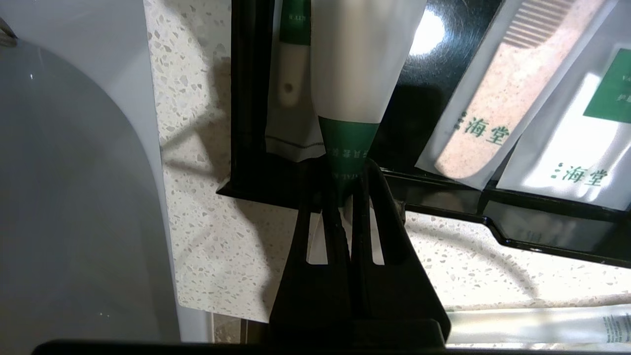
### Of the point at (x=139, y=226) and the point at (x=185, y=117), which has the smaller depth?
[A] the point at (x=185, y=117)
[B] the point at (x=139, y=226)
[A] the point at (x=185, y=117)

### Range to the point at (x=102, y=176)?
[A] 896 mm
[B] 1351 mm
[A] 896 mm

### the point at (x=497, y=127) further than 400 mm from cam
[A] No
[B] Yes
[A] No

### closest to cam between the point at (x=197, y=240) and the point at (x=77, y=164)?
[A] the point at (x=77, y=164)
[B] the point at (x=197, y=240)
[B] the point at (x=197, y=240)

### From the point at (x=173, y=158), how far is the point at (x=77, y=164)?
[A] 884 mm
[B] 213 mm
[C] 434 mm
[A] 884 mm

